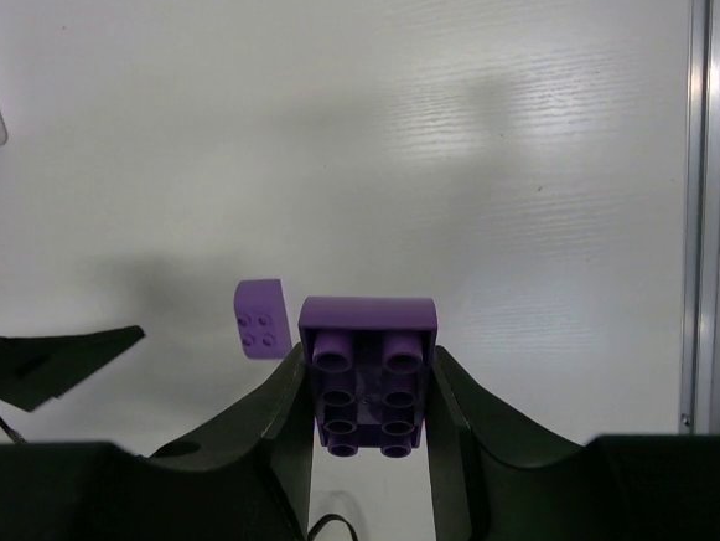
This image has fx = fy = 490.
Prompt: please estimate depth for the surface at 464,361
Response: 0.344 meters

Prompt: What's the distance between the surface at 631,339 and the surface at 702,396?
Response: 0.067 meters

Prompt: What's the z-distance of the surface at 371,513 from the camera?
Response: 0.406 meters

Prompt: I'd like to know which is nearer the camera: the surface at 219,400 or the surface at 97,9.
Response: The surface at 97,9

